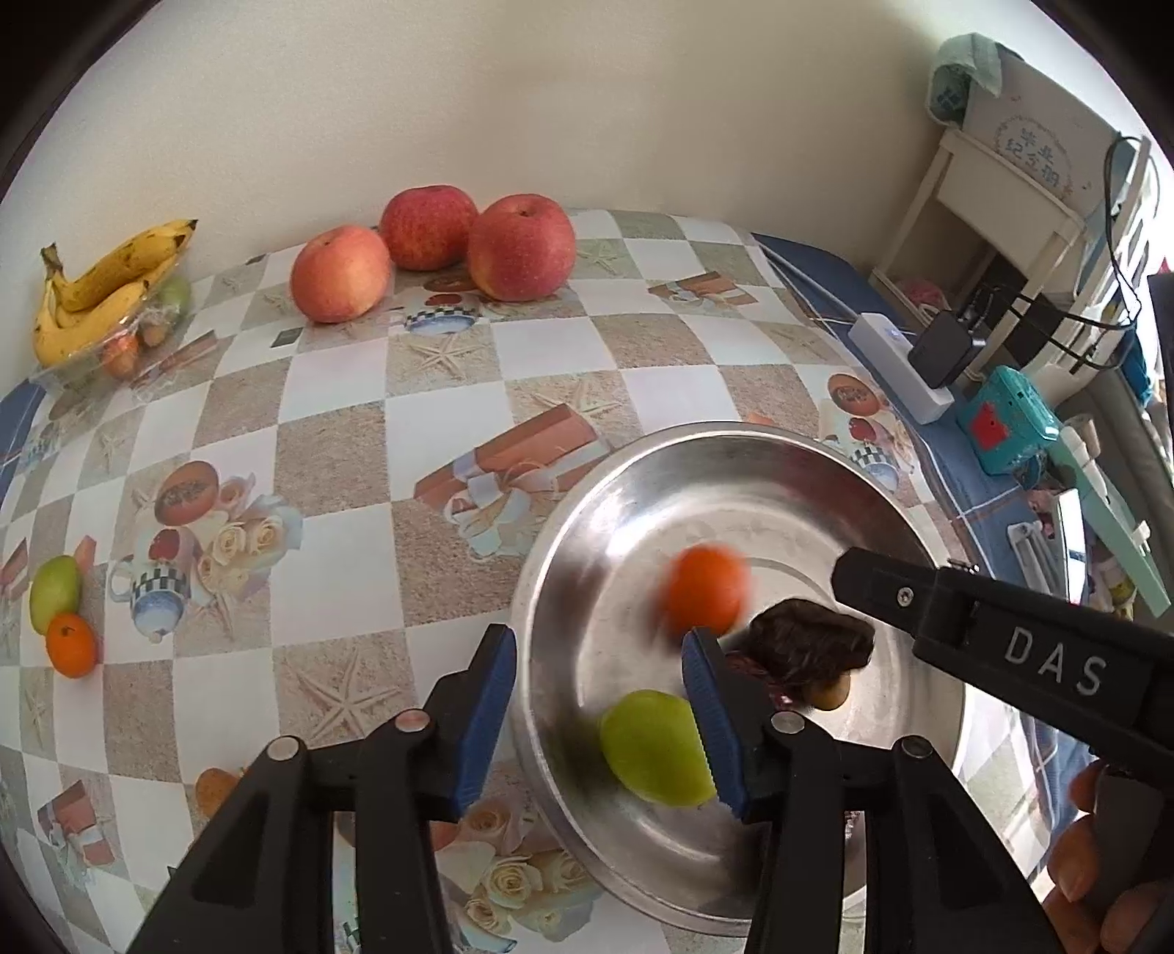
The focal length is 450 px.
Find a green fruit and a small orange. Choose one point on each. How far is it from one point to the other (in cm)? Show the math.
Green fruit: at (650, 740), depth: about 13.7 cm
Small orange: at (706, 588), depth: about 17.4 cm
Gap in the image plane: about 5.3 cm
Depth gap = 17.4 - 13.7 = 3.7 cm
Distance = sqrt(gap in the image plane^2 + depth gap^2) = sqrt(5.3^2 + 3.7^2) = 6.5 cm
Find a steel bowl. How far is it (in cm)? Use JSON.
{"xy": [764, 492], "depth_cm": 22.4}
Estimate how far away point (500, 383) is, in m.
0.231
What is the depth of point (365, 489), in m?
0.194
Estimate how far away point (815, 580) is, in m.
0.212
